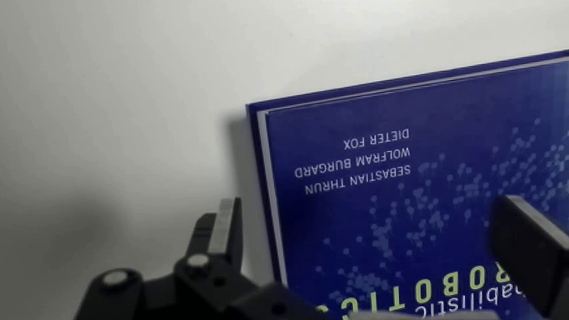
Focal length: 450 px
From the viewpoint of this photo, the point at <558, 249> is 0.122 m away.
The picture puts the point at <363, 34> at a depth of 0.254 m.
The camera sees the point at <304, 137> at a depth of 0.223 m.
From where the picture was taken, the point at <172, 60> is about 0.234 m away.
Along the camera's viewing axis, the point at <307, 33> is 0.246 m out.
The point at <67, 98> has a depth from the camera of 0.227 m.
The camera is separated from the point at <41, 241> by 0.241 m.
